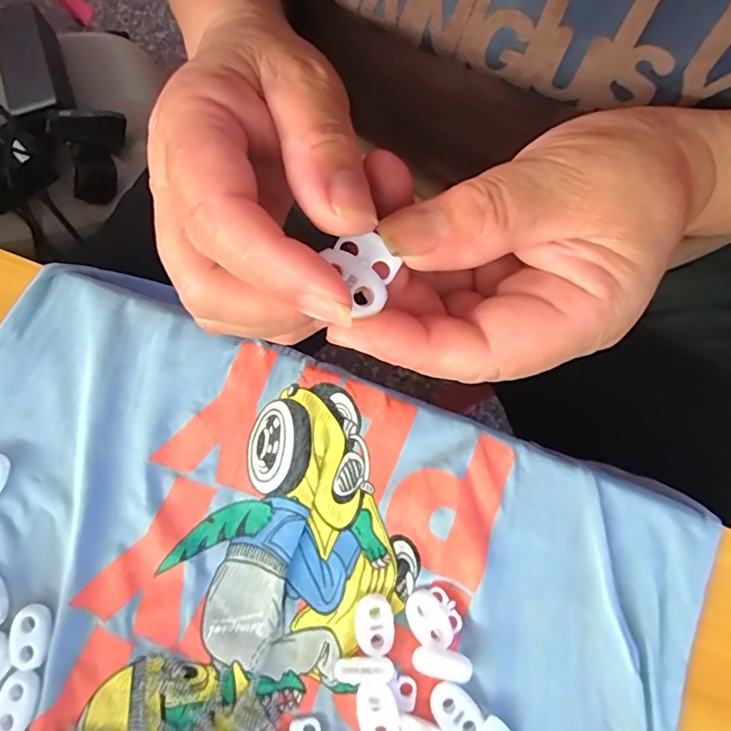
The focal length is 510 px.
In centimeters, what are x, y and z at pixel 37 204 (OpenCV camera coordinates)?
(-32.8, -16.1, 47.0)

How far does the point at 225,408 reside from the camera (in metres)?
0.23

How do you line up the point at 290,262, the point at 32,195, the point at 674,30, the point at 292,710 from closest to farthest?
1. the point at 290,262
2. the point at 674,30
3. the point at 292,710
4. the point at 32,195

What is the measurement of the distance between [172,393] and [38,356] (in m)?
0.07

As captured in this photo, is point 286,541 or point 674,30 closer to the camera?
point 674,30

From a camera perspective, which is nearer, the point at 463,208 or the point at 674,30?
the point at 463,208

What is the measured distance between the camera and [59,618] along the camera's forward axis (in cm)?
21.2

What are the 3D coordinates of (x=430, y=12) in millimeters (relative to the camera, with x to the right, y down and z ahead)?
(27, -146, 196)

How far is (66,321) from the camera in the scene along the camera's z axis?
0.756 ft

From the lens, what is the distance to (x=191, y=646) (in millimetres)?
219

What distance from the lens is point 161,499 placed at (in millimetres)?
223

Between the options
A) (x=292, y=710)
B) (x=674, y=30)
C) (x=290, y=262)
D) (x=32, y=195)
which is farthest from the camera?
(x=32, y=195)

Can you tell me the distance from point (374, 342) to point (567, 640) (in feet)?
0.55

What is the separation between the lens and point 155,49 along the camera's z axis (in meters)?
0.83

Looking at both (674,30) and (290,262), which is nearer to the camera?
(290,262)

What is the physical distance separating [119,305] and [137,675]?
154 millimetres

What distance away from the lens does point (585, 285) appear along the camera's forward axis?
0.14 m

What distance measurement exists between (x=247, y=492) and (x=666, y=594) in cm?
17.7

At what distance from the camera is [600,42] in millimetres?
183

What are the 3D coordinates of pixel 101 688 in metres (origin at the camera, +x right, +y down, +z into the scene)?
(-0.105, 0.126, 0.214)

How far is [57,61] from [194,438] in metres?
0.49

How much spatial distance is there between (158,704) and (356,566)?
93 mm

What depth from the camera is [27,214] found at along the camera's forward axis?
46.9cm
